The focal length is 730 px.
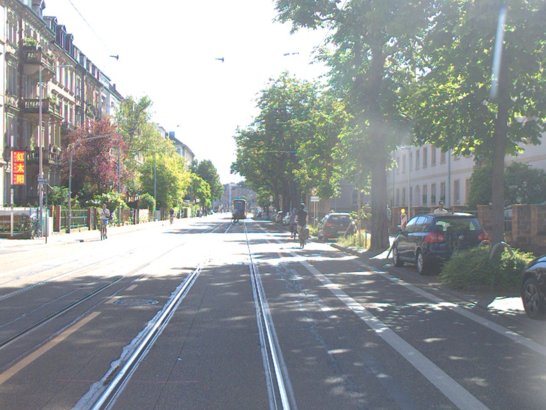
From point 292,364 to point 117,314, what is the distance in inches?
156

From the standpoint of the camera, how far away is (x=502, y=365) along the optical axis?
748 centimetres

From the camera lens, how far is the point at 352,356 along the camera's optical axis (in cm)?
764

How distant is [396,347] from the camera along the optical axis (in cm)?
819

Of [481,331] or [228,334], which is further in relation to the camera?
[481,331]

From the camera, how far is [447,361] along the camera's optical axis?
756cm

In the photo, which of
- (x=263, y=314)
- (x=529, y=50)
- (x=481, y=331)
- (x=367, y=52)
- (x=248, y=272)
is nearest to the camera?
(x=481, y=331)

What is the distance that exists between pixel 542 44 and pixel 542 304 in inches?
277

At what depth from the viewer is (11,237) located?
36.3 meters

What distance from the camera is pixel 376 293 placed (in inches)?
544

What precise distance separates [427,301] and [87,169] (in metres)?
50.7

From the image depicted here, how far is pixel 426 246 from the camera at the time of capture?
18045 millimetres

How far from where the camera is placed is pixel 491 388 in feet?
21.3

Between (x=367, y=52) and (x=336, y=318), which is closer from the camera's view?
(x=336, y=318)

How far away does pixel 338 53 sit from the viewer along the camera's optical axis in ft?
92.4

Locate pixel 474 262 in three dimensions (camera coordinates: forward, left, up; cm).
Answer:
(1514, -416, -113)

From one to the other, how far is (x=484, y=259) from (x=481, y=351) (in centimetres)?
695

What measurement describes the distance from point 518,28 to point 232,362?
9.34 metres

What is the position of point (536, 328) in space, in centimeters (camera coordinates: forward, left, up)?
(1022, -367, -164)

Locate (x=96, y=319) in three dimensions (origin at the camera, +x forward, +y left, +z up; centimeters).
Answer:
(991, 242, -149)

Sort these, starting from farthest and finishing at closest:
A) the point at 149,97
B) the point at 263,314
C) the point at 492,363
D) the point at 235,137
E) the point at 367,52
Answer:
the point at 149,97 → the point at 235,137 → the point at 367,52 → the point at 263,314 → the point at 492,363

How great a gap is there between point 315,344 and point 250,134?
6147 centimetres
